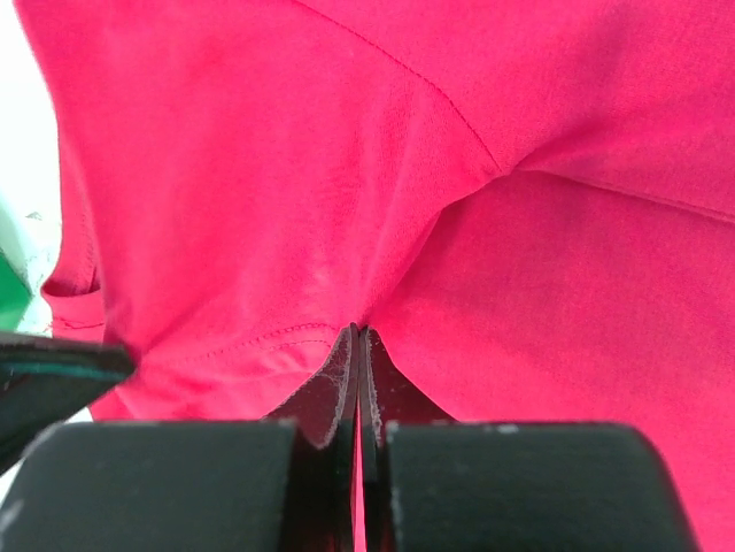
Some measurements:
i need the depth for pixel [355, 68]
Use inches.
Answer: 5.7
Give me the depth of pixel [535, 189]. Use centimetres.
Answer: 14.1
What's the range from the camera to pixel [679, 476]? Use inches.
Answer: 5.7
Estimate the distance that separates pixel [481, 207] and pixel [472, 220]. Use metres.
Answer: 0.005
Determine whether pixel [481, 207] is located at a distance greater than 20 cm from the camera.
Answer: No.
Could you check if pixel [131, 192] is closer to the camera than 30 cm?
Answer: Yes.
